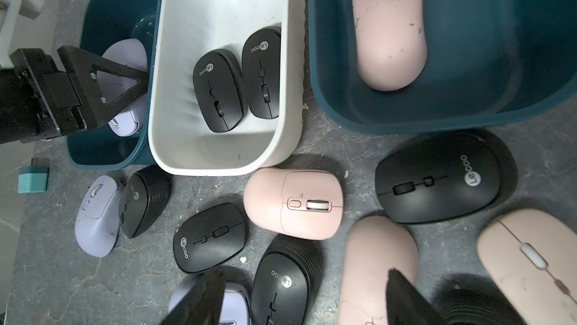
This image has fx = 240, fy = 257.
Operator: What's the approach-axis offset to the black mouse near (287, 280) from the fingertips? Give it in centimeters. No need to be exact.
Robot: Roughly 7 cm.
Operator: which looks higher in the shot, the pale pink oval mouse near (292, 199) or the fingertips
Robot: The pale pink oval mouse near (292, 199) is higher in the shot.
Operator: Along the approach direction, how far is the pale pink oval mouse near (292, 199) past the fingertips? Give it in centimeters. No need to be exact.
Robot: About 11 cm, forward only.
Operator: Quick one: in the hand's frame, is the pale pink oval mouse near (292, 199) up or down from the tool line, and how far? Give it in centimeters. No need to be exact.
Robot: It's 5 cm down in the gripper's frame.
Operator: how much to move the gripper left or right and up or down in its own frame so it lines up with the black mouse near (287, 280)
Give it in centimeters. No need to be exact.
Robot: Move 2 cm to the left and 10 cm down.
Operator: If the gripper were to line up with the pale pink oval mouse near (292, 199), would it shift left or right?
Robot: Left, judging by the image.
